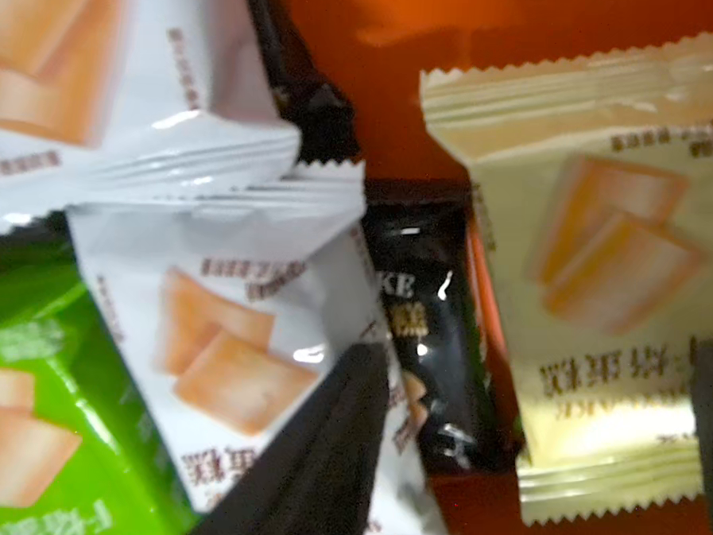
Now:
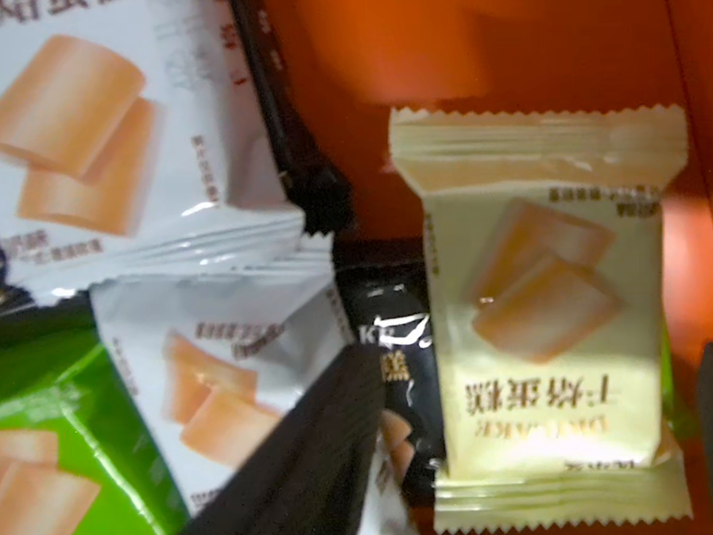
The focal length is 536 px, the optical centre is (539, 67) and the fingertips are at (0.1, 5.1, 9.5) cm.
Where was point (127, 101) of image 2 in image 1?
out of view
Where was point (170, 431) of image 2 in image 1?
[160, 383]
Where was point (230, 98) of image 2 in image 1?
out of view
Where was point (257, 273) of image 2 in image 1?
[272, 205]
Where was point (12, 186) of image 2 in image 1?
out of view
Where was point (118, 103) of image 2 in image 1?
out of view
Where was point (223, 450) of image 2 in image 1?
[223, 405]
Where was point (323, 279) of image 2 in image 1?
[350, 215]
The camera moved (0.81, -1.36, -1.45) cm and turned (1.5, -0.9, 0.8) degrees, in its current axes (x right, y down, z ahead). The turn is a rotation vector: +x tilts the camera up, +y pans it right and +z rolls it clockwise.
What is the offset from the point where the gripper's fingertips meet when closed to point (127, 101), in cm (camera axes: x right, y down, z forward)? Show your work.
In image 1: out of view, so can't triangulate
Depth by eye ~ 9.2 cm
Right of the camera = (x - centre x) * depth / focal length = (127 - 539) * 9.2 / 536 = -7.1 cm
Down from the camera = (y - centre y) * depth / focal length = (101 - 67) * 9.2 / 536 = 0.6 cm
From the fingertips = (right, down, depth) - fingertips = (-7.1, 0.6, 9.2) - (0.1, 5.1, 9.5) = (-7.2, -4.5, -0.3) cm
Between the fingers? no
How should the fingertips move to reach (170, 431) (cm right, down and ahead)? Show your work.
In image 1: (160, 383)
Lens distortion: small, but non-square pixels can throw off triangulation
Depth by eye ~ 10.9 cm
Right of the camera ~ -7.5 cm
Down from the camera ~ 6.9 cm
From the fingertips = (right, down, depth) - fingertips = (-7.5, 6.9, 10.9) - (0.1, 5.1, 9.5) = (-7.6, 1.8, 1.4) cm
Between the fingers? no
